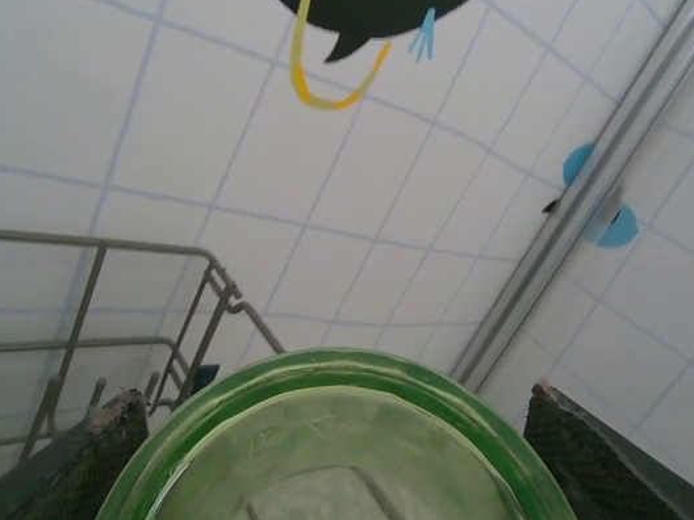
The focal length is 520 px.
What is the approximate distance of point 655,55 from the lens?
1.537 ft

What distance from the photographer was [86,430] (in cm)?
7.5

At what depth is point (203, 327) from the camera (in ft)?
1.136

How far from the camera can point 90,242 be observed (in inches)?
10.40

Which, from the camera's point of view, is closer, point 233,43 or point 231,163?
point 233,43

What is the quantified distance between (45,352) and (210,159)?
0.144 m

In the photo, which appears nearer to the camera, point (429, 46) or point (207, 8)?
point (207, 8)

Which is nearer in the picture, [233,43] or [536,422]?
[536,422]

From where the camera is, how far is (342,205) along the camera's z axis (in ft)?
1.183

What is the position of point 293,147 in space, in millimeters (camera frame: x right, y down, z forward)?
(-32, -68, 310)

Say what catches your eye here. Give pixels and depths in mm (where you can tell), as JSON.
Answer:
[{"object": "dish rack", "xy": [82, 306], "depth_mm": 282}, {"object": "yellow ring", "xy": [295, 55]}, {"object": "metal post", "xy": [619, 147], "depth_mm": 492}, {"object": "light green cup", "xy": [331, 476], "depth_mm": 95}, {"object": "blue sticker", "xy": [615, 226], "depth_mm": 514}, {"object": "white tiled wall", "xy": [70, 83], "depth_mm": 221}]

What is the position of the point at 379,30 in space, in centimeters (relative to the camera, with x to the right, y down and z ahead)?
(1.9, -13.6, 30.0)

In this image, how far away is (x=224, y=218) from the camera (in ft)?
1.013

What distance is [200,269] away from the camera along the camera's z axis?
320 millimetres

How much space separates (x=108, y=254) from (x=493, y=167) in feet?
1.015

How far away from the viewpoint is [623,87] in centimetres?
48.2

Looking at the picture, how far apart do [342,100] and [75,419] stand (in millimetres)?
260
